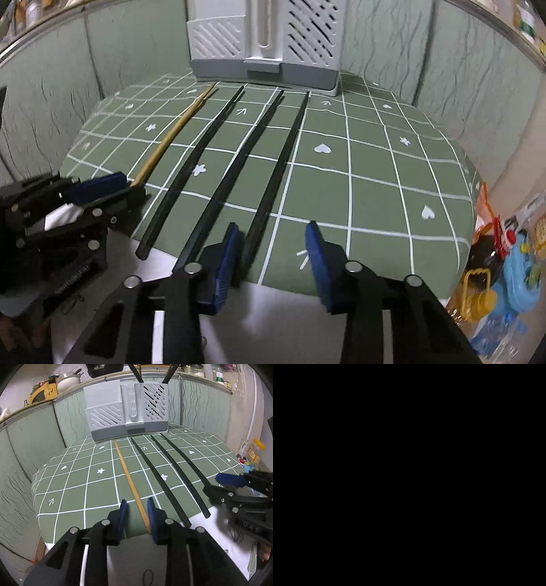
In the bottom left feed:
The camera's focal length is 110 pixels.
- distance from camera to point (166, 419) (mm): 280
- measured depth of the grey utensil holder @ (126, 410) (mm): 250
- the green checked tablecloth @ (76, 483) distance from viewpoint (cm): 16.3
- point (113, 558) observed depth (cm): 7.8
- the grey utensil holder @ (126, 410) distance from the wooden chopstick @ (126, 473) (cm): 19.5
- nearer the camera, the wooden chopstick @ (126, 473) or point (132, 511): point (132, 511)
